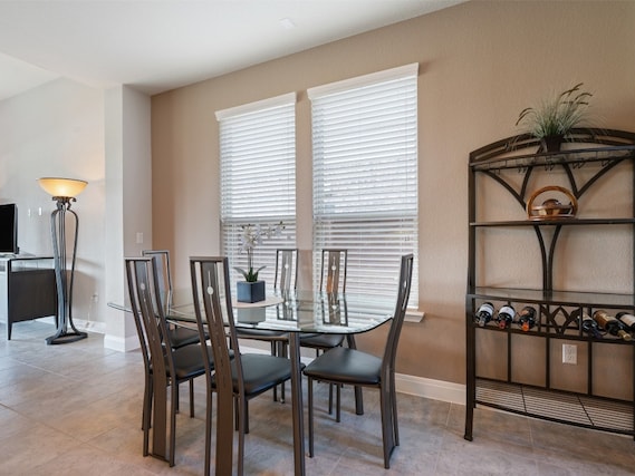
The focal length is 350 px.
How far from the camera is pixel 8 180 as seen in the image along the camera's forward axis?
550 cm

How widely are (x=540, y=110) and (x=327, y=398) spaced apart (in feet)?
8.14

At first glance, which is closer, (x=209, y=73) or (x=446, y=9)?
(x=446, y=9)

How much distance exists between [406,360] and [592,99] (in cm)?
215

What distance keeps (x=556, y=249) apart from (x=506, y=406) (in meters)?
1.03

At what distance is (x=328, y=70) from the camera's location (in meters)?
3.01

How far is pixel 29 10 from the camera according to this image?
2.62m

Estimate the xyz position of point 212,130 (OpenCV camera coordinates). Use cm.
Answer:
(-108, -111, 368)

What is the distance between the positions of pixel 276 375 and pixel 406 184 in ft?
5.52

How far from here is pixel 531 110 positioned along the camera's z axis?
2247 millimetres

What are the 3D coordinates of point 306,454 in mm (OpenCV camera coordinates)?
(-60, 1209, 1958)

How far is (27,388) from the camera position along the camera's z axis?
9.41 ft

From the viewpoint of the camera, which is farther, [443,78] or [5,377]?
[5,377]

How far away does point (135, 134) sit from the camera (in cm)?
396

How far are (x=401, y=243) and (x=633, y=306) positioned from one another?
142 cm

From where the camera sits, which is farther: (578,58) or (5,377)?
(5,377)

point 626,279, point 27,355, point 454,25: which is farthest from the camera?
point 27,355

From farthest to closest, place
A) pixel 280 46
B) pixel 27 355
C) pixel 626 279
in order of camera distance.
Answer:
pixel 27 355 > pixel 280 46 > pixel 626 279

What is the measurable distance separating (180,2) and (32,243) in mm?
4412

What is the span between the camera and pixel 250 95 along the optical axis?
345cm

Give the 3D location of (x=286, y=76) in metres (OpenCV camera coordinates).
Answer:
(-0.28, -1.49, 3.23)

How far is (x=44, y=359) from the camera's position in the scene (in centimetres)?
355

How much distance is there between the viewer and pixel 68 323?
183 inches
